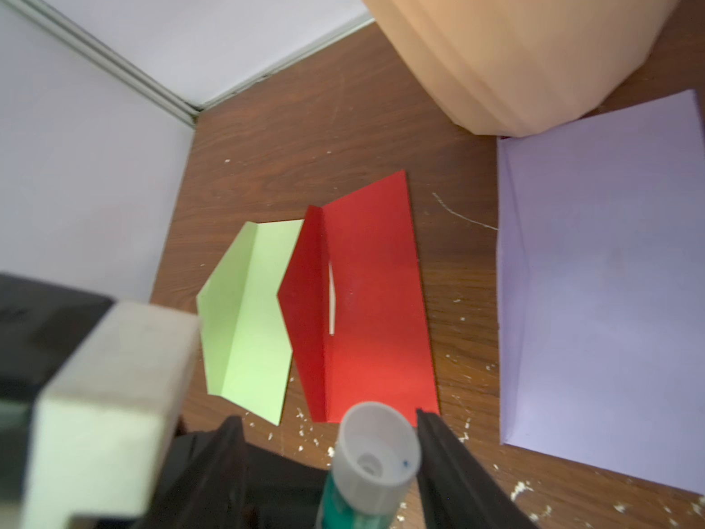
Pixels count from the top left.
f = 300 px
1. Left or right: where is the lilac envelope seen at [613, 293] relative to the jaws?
Right.
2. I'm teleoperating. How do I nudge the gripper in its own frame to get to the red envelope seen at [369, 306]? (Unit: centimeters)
5.1 cm right, 9.3 cm down, 20.0 cm forward.
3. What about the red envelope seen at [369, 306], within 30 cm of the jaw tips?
Yes.
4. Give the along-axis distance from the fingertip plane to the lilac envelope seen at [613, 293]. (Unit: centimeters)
11.5 cm.
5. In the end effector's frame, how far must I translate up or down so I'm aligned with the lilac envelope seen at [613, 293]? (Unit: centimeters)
2.3 cm down.
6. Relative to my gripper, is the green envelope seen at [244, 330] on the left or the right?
Left.
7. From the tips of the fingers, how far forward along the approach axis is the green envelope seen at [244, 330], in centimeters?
27.1 cm.
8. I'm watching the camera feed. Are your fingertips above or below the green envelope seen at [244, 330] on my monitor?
Below.
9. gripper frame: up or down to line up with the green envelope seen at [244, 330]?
Down.
